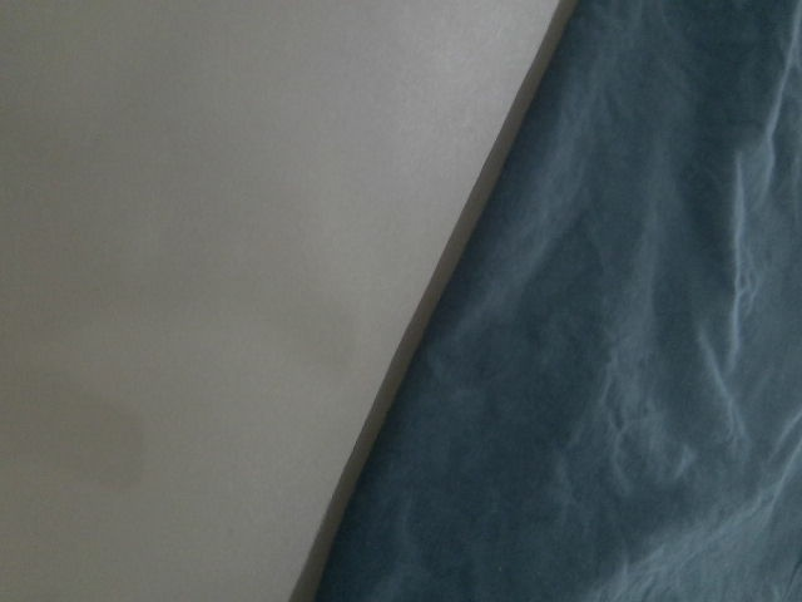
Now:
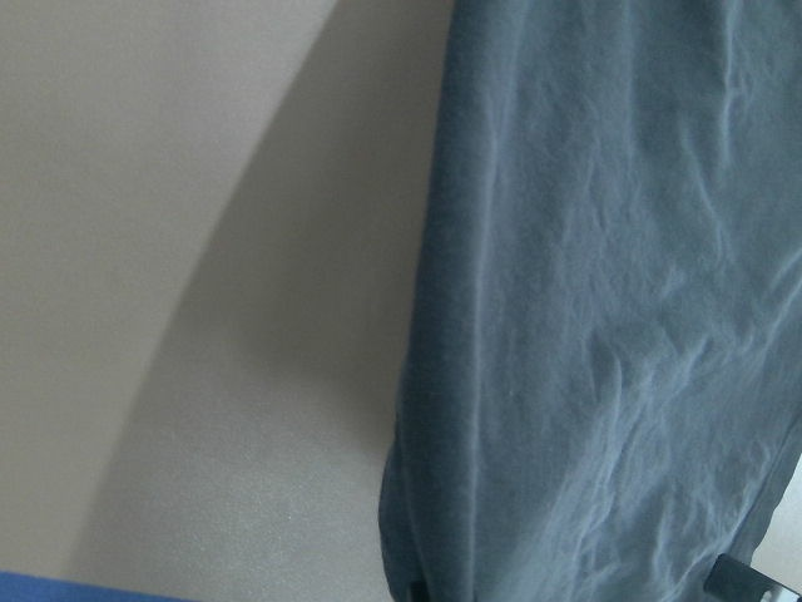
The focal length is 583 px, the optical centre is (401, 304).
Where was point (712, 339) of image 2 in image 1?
[722, 507]
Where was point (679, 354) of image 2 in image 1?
[690, 525]
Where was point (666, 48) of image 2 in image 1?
[674, 272]
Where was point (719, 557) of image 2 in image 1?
out of view
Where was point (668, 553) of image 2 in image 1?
out of view
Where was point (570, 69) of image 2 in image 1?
[594, 307]
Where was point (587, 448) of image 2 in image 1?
out of view
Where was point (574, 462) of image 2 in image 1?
out of view
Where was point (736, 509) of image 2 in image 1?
out of view
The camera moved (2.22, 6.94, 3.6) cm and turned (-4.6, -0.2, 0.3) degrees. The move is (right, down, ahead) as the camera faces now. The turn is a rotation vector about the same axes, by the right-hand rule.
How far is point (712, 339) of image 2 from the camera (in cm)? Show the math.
Match in image 1: (722, 507)
Lens distortion: small
Corrected for the turn = (722, 507) rotated by (4.6, 0.2, -0.3) degrees = (718, 455)
Disparity in y = 455 - 339 = 116 px
Pixels from centre = 455 - 304 = 151 px
Depth = (focal length * move down - pixels from centre * move ahead) / disparity = (583 * 6.94 - 151 * 3.6) / 116 = (4046.02 - 543.6) / 116 = 3502.42 / 116 = 30.2 cm
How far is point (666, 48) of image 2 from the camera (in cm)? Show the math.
Match in image 1: (674, 272)
Lens distortion: small
Corrected for the turn = (674, 272) rotated by (4.6, 0.2, -0.3) degrees = (678, 223)
Disparity in y = 223 - 48 = 175 px
Pixels from centre = 223 - 304 = -81 px
Depth = (focal length * move down - pixels from centre * move ahead) / disparity = (583 * 6.94 - (-81) * 3.6) / 175 = (4046.02 - (-291.6)) / 175 = 4337.62 / 175 = 24.8 cm
